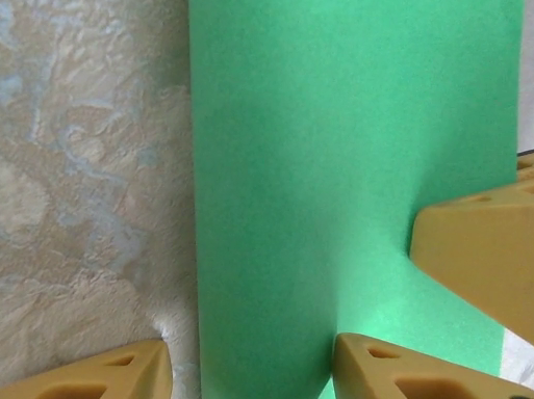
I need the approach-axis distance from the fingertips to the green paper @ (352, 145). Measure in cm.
1.2 centimeters
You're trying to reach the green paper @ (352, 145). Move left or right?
right
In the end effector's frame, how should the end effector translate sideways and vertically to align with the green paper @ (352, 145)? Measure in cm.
right by 2.2 centimeters and up by 4.6 centimeters
